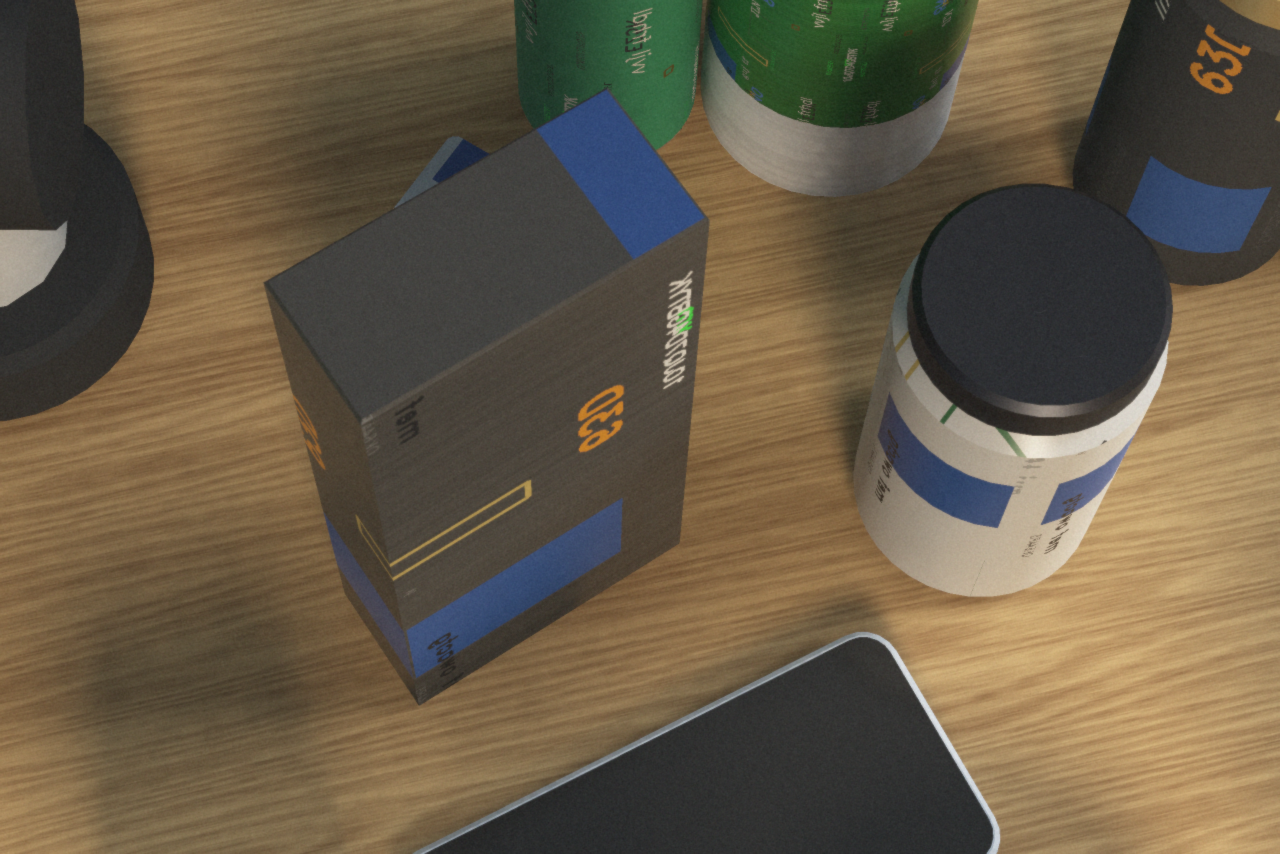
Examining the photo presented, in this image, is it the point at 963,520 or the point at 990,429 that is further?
the point at 963,520

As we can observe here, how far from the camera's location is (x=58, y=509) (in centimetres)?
69.7

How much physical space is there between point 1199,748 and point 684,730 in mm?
139

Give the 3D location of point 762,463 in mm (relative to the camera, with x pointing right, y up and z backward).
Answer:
(35, -10, -706)

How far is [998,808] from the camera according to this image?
66.8 cm

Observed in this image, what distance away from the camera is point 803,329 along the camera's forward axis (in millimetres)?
724

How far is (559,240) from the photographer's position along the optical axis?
0.519m

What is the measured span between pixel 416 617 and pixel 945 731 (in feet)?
0.505

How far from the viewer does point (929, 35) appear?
671 mm

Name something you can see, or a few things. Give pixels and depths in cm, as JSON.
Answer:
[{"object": "jar", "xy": [1010, 387], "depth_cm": 58.1}]

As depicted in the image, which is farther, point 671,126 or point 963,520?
point 671,126

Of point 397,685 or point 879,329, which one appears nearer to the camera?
point 397,685

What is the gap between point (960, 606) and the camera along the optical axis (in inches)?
27.19

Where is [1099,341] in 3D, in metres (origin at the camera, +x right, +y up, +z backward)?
(0.107, 0.020, -0.586)

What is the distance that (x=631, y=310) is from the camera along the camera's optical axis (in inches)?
21.16

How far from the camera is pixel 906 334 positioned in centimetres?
60.5

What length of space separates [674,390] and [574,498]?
0.134 feet

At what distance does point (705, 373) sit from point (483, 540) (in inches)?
5.40
